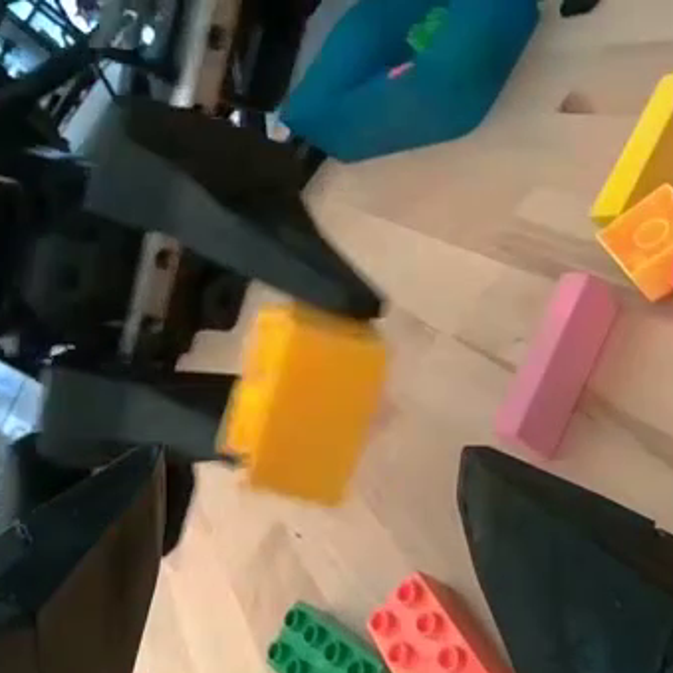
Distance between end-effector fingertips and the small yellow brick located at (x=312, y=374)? 0.018 m
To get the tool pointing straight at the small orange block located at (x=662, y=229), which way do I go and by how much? 0.144 m to the right, then 0.020 m up
